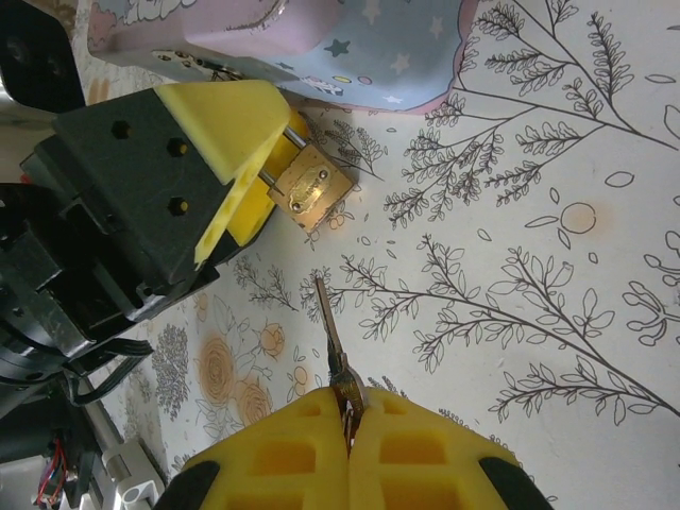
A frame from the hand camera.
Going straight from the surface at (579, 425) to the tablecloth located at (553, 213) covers 5.9 cm.
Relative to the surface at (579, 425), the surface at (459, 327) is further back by 2.6 cm.
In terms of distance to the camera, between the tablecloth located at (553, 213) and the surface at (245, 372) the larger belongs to the surface at (245, 372).
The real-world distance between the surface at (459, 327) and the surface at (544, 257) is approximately 3.5 cm.
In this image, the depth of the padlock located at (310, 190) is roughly 16.1 cm.
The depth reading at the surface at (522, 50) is 13.0 cm.
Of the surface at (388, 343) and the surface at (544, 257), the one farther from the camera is the surface at (388, 343).
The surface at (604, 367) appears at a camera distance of 10.9 cm.
